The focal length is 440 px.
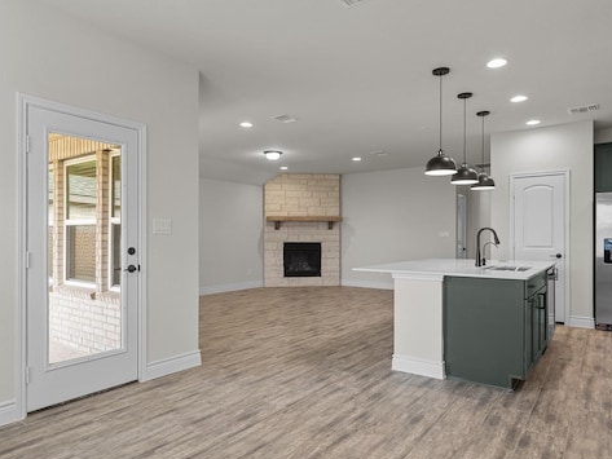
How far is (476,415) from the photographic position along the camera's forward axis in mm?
2896

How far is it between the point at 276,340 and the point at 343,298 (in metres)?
3.58

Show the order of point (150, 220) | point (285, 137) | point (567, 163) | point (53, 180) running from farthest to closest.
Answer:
point (285, 137), point (567, 163), point (150, 220), point (53, 180)

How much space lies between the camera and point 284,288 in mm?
9874

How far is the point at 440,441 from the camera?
2.53 metres

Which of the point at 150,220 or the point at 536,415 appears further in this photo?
the point at 150,220

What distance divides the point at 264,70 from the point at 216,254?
5.79 m

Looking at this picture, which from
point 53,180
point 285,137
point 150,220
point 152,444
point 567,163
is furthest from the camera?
point 285,137

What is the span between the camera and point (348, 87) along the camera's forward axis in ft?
15.0

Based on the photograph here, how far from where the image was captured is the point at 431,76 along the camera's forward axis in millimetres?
4234

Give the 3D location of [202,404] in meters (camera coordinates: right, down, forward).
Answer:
(-0.73, 1.23, 3.09)

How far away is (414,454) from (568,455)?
2.73ft

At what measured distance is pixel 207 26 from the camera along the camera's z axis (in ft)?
10.7

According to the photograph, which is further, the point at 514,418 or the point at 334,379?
the point at 334,379

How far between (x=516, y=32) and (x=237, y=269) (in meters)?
7.54

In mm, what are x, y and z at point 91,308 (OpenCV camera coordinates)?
(-1608, 591, 3299)

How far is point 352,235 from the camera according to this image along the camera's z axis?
10455mm

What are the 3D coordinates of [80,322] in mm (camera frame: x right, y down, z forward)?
(-1646, 681, 3220)

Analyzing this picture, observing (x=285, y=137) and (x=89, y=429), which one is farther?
(x=285, y=137)

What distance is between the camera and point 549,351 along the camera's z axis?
4540mm

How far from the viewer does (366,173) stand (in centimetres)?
1030

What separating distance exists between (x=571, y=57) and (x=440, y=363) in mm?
2833

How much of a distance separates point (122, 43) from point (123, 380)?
2.62 meters
